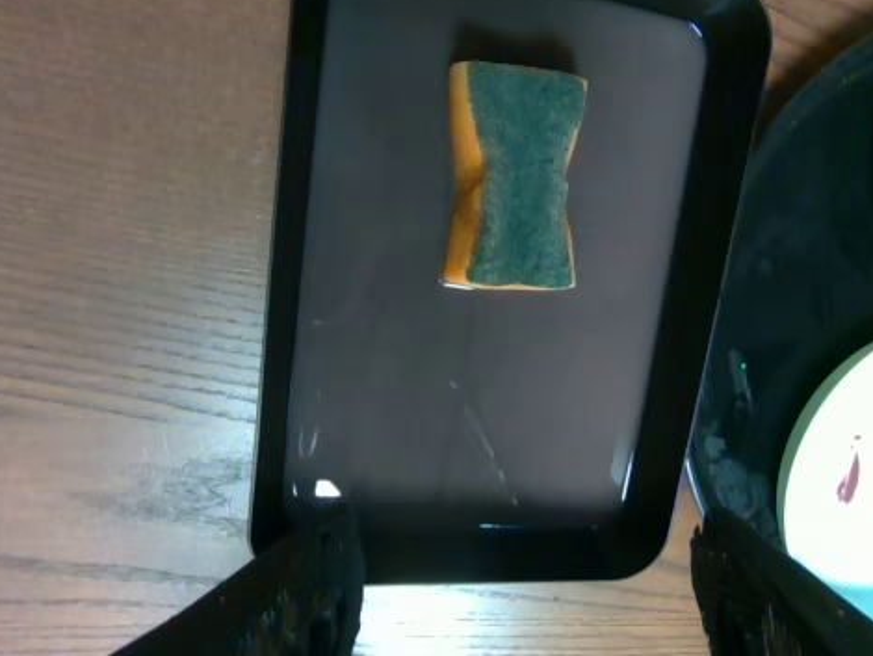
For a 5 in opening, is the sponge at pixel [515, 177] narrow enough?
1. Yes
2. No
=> 1
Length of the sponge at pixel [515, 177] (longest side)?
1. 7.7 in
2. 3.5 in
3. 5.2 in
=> 2
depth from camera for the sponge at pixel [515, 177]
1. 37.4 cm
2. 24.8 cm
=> 2
